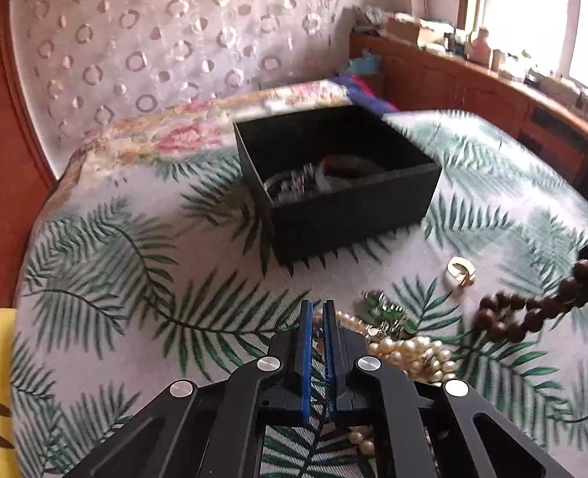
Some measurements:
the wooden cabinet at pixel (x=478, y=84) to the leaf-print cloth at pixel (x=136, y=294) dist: 156 cm
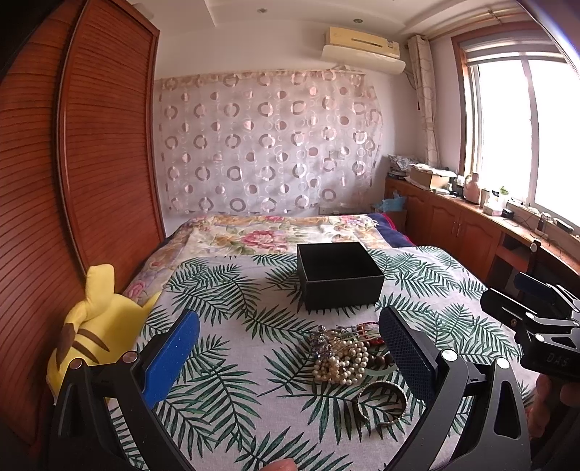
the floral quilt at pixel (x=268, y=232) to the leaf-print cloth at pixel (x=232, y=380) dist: 118 cm
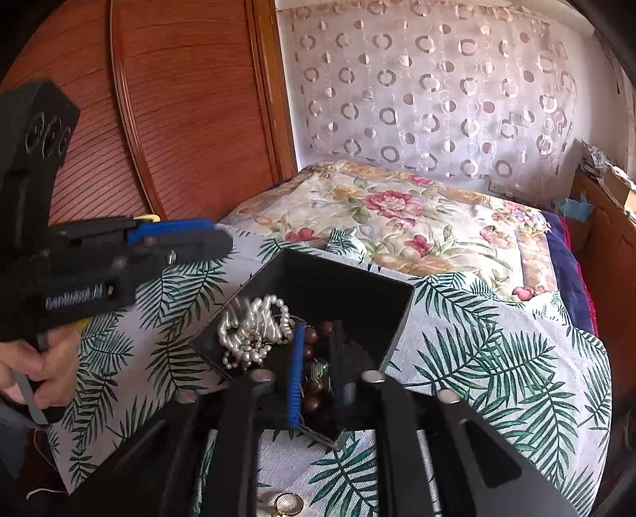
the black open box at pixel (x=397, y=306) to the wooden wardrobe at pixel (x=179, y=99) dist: 101 cm
